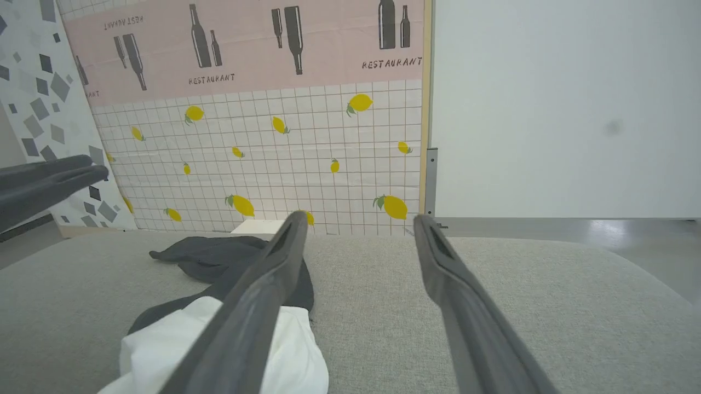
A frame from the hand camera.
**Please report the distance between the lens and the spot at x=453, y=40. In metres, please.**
0.905 m

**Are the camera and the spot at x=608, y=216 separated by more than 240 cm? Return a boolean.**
false

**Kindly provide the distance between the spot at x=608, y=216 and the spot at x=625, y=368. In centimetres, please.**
113.7 cm

